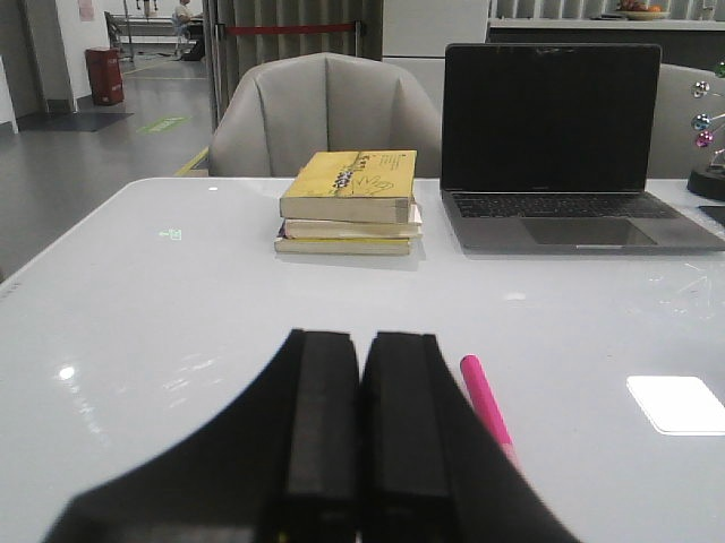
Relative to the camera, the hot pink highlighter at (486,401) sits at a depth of 376 millimeters.
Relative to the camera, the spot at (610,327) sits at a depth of 488 millimeters.
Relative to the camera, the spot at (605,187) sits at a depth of 816 millimeters.
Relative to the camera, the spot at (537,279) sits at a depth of 569 millimeters.
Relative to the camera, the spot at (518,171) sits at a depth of 809 millimeters.
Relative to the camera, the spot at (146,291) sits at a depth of 543 millimeters.
